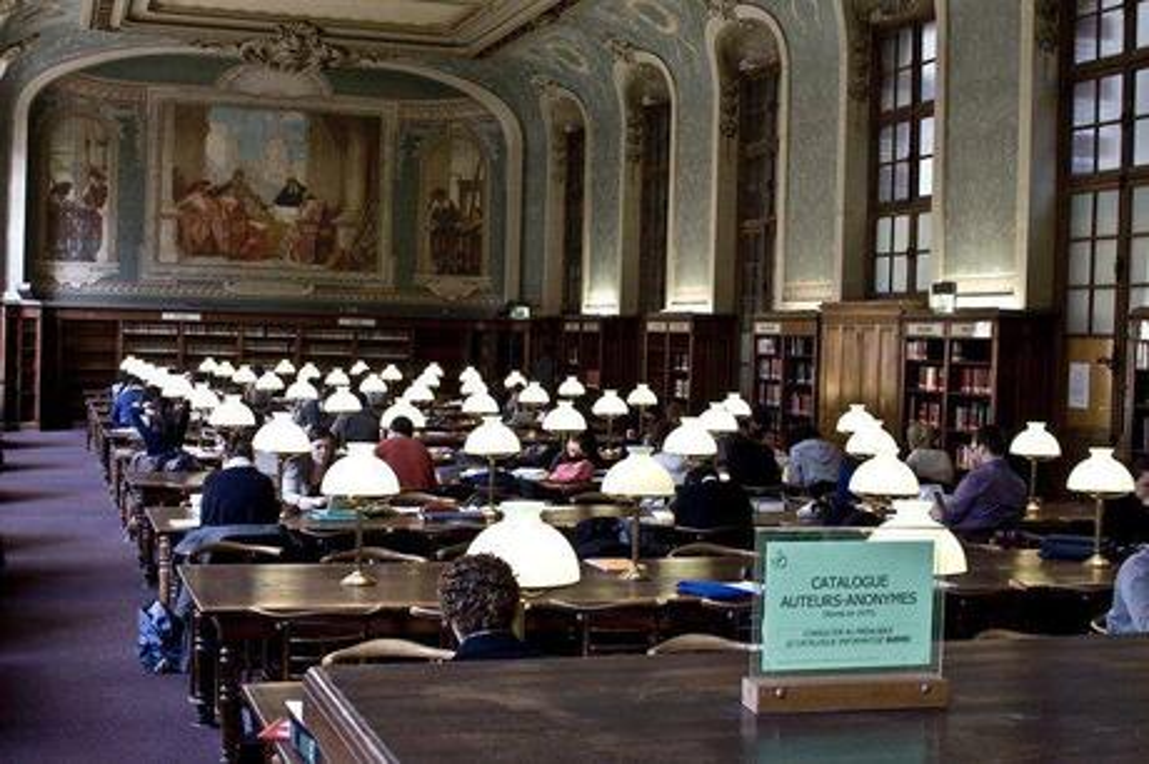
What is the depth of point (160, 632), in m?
8.734
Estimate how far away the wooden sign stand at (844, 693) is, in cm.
249.2
